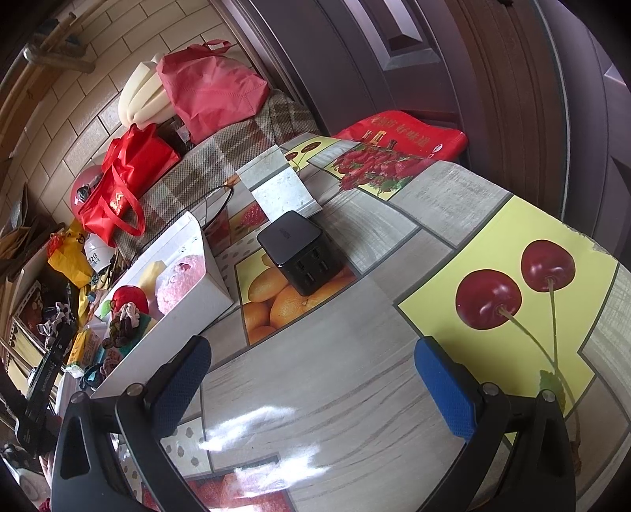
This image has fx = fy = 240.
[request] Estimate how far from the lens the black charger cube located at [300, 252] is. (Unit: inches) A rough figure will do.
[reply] 6 inches
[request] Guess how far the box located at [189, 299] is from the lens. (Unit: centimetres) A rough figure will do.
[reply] 19 centimetres
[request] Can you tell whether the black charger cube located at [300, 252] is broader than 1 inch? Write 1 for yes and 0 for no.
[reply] 1
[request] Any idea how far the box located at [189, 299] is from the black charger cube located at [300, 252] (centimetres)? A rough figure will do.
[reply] 11 centimetres
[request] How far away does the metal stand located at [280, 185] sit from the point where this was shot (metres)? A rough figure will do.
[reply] 0.26 metres
